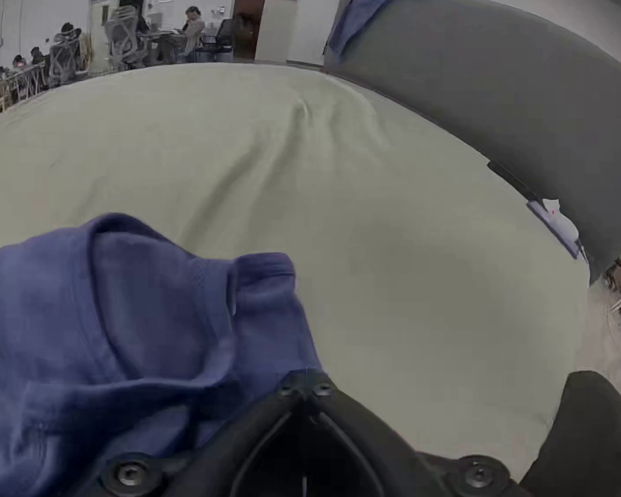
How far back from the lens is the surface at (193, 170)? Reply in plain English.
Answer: The z-distance from the camera to the surface at (193, 170) is 22.0 centimetres.
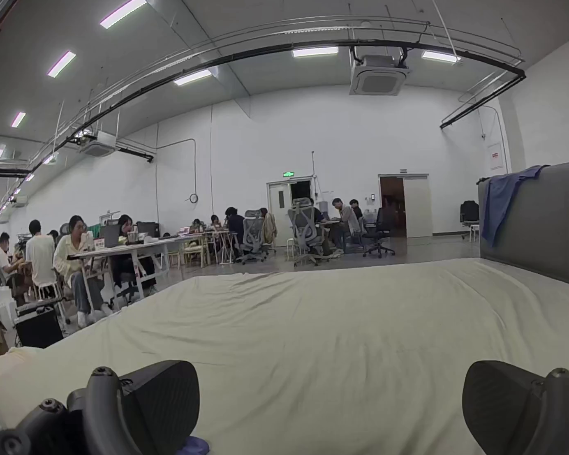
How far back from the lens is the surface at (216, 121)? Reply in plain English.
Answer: The z-distance from the camera to the surface at (216, 121) is 771.4 centimetres.
